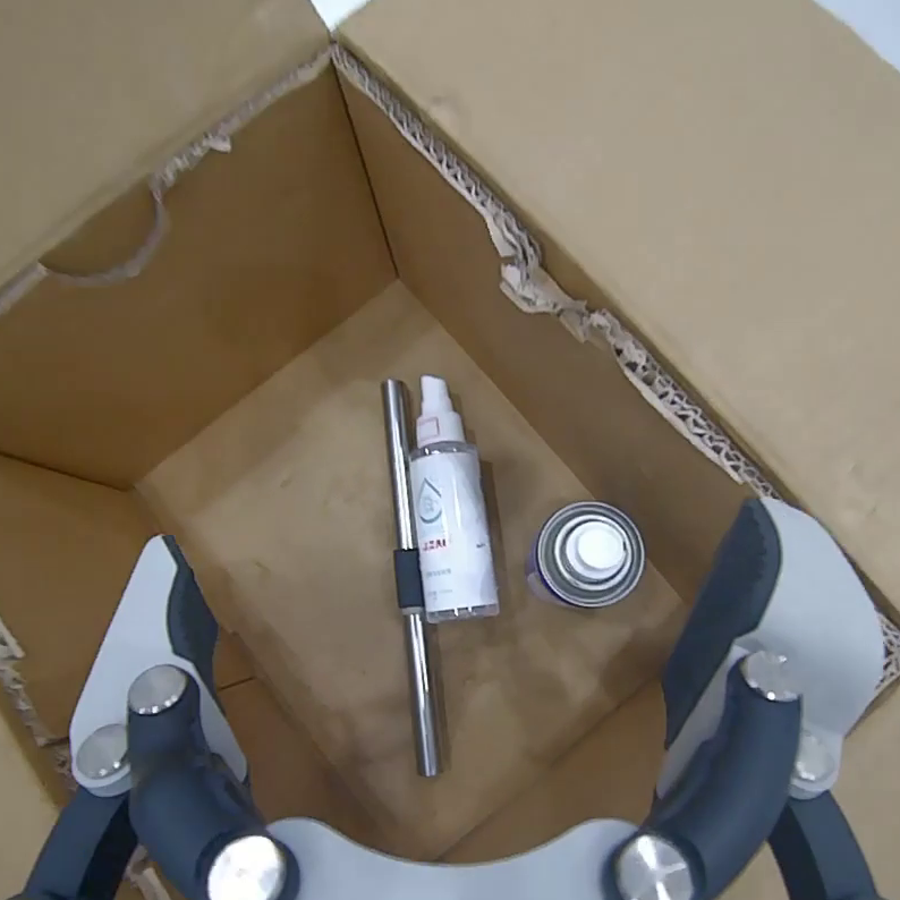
Measured side to side, is the bottle seen at (455, 544) larger than 7.4 cm? Return JSON.
Answer: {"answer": false}
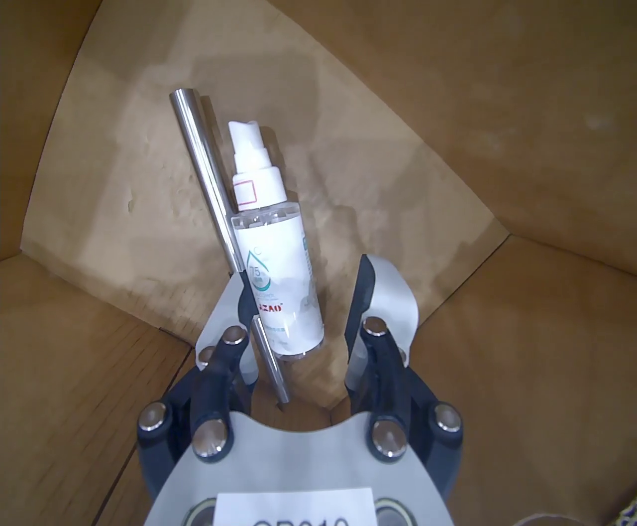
Measured side to side, is the white spray bottle seen at (268, 223) larger than 9 cm? Return JSON.
Answer: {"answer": false}
